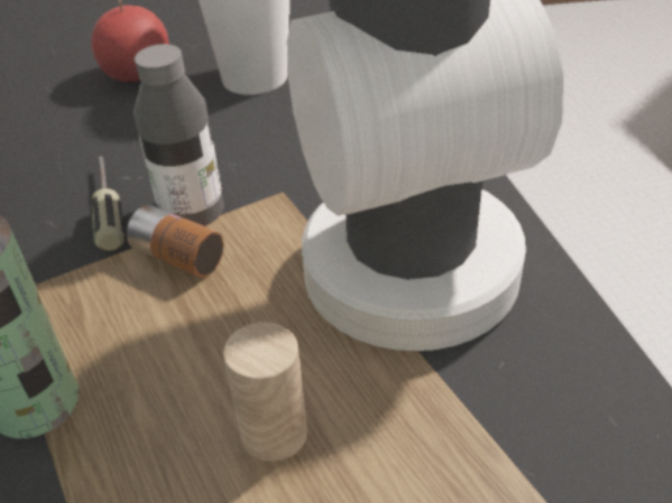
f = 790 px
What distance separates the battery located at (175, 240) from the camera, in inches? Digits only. 20.5
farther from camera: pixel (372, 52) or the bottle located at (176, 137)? bottle located at (176, 137)
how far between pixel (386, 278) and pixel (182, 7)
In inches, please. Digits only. 20.3
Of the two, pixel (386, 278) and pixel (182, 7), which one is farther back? pixel (182, 7)
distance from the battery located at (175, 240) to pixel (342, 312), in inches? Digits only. 5.0
